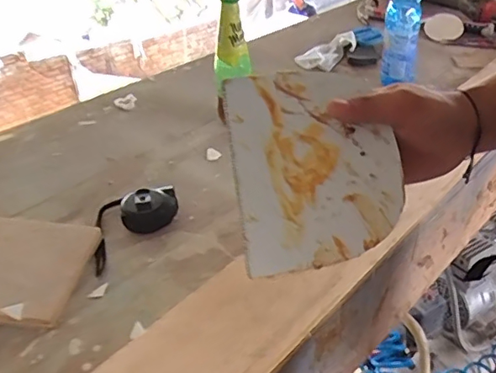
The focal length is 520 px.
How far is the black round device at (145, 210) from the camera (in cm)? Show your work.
Edge pixels: (119, 208), (178, 208)
Actual span ≈ 7.3 cm
Span in the image = 178 − 119 = 59 px
Depth = focal length × actual span ÷ span in the image = 520 × 7.3 ÷ 59 = 64.3 cm
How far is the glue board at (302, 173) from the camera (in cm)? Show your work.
Edge pixels: (302, 70), (331, 265)
Actual span ≈ 14.3 cm
Span in the image = √((331 − 302)² + (265 − 70)²) = 197 px
Depth = focal length × actual span ÷ span in the image = 520 × 14.3 ÷ 197 = 37.7 cm
